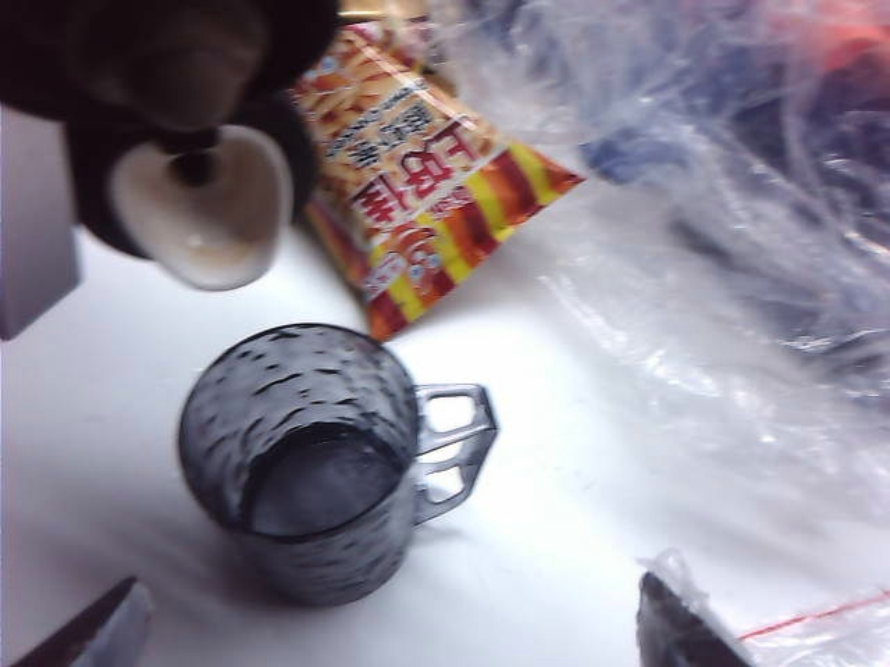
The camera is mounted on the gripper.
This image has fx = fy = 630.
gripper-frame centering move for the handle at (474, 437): 1.5 centimetres right / 7.5 centimetres down
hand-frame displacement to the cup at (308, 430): 5.7 centimetres left / 9.9 centimetres down / 14.9 centimetres forward
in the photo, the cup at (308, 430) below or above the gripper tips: above
